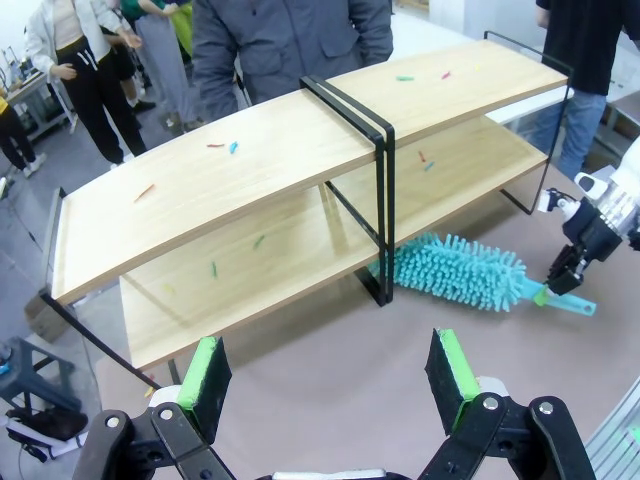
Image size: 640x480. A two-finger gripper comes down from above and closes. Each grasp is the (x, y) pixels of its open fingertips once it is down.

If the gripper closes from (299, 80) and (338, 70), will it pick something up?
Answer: No

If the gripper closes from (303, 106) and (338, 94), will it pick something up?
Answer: No

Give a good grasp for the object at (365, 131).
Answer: [[328, 127], [379, 108]]

